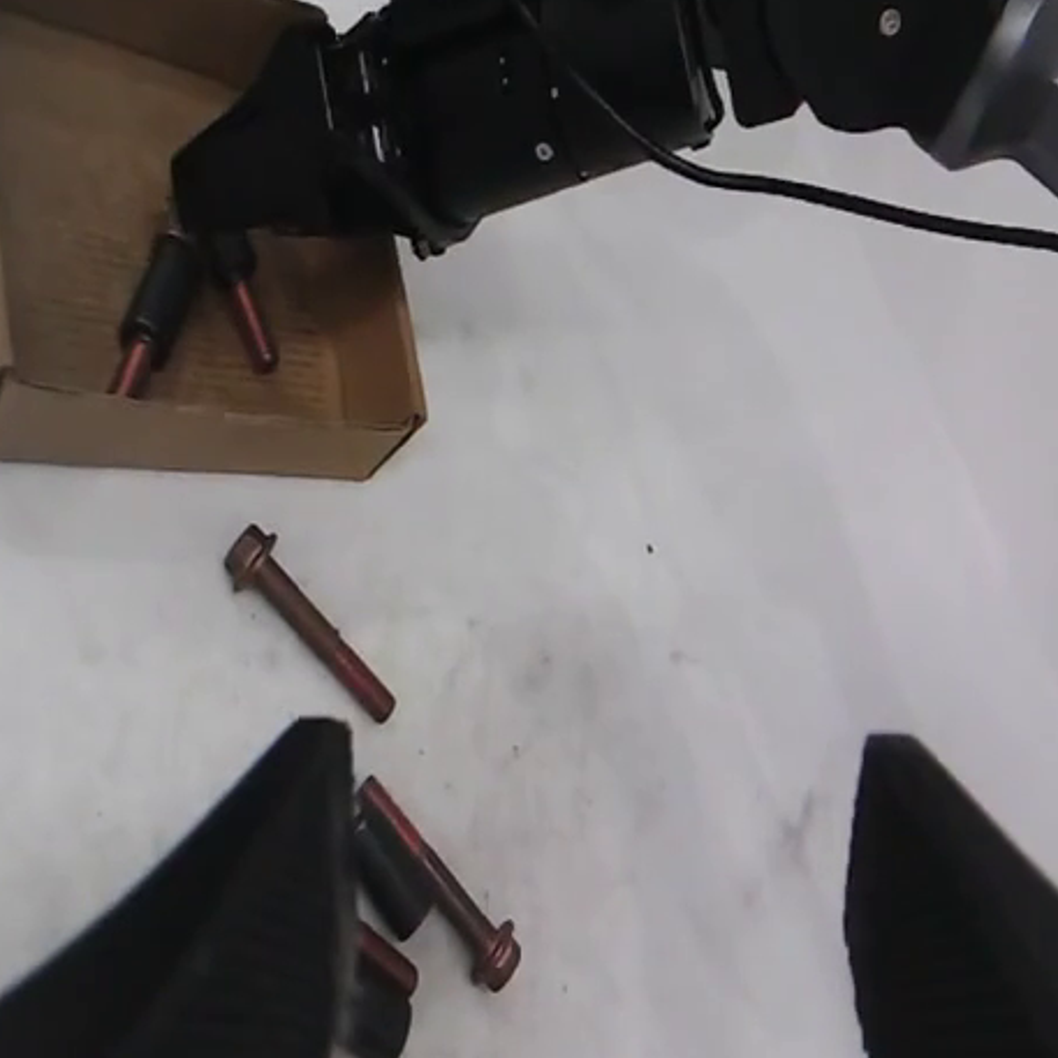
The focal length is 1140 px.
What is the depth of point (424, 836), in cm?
33.3
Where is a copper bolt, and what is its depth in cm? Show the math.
Pixel: (253, 566)
Endpoints: (239, 540), (368, 715)
Span in pixels = sqrt((368 - 239)^2 + (715 - 540)^2) = 217 px
Real span: about 6.3 cm
Distance from the camera = focal length * real span / span in pixels = 1140 * 6.3 / 217 = 33.1 cm
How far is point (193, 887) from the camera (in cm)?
8.7
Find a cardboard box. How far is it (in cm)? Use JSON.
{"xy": [77, 70], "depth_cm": 38.2}
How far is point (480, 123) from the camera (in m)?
0.290
